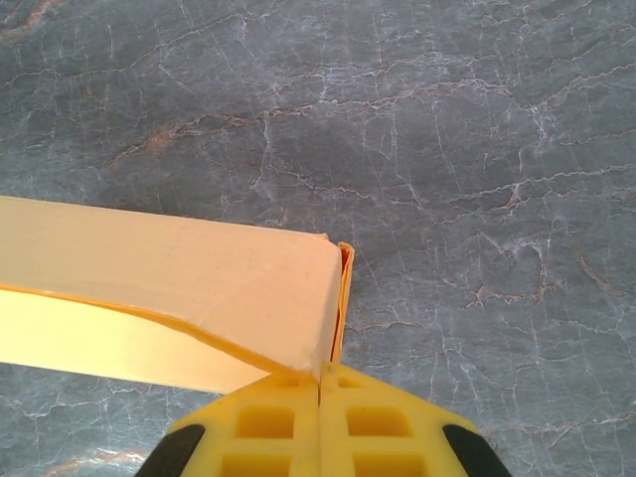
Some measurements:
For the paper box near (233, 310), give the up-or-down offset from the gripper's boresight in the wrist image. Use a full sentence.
In the tool frame, the up-or-down offset from the tool line to the paper box near (233, 310) is 18 mm up.
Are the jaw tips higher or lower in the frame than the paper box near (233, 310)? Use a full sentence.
The jaw tips are lower in the frame.
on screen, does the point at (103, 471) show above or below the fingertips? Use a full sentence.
The point at (103, 471) appears below the fingertips in the picture.
